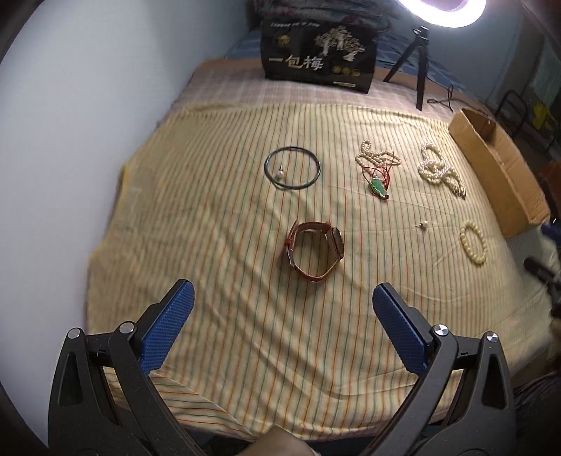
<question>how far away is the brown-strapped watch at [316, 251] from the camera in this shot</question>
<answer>0.223 metres.</answer>
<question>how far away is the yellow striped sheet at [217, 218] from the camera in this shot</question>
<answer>0.243 metres.</answer>
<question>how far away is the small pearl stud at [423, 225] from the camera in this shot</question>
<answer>0.227 metres.</answer>
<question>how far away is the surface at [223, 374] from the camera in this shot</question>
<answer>0.166 metres.</answer>
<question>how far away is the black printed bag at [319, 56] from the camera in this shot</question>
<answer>0.337 metres.</answer>
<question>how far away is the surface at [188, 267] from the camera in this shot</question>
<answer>0.216 metres.</answer>
